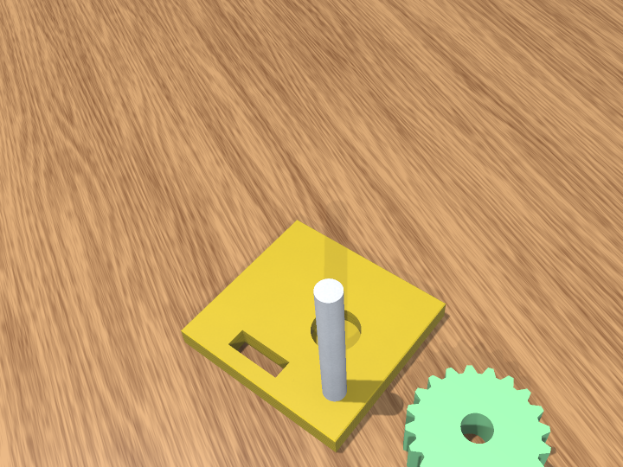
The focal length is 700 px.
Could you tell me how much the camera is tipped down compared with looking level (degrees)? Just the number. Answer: 49
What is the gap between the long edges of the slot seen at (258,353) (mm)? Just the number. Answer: 9
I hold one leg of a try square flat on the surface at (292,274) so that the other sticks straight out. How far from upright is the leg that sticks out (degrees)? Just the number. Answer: 0
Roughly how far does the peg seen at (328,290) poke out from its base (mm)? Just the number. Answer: 69
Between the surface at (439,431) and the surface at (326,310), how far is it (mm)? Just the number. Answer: 72
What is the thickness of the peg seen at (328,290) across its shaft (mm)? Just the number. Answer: 10
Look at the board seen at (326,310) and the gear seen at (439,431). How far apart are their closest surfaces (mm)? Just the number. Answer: 15
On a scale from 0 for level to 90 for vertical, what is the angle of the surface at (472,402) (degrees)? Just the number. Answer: 0
